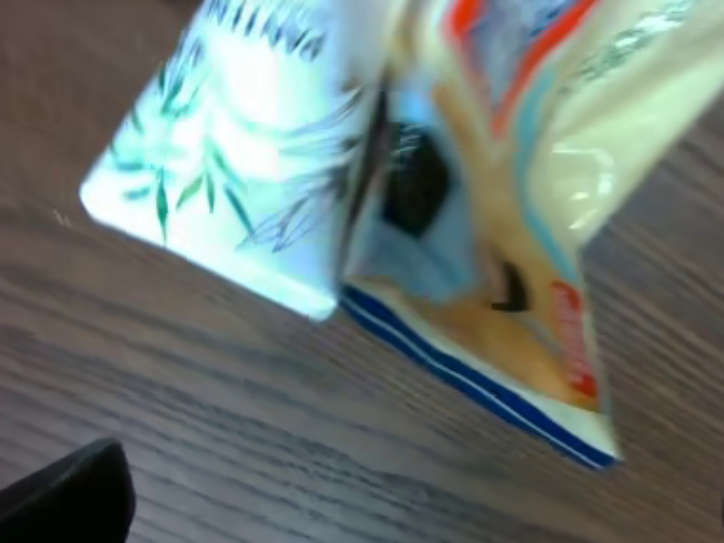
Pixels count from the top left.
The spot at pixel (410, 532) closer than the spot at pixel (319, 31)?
no
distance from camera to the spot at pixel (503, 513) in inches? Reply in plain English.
Depth: 8.3 inches.
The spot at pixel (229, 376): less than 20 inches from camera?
yes
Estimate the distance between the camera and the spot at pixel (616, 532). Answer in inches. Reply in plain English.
8.2 inches or so.
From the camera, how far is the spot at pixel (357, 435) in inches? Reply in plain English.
About 8.5 inches from the camera.
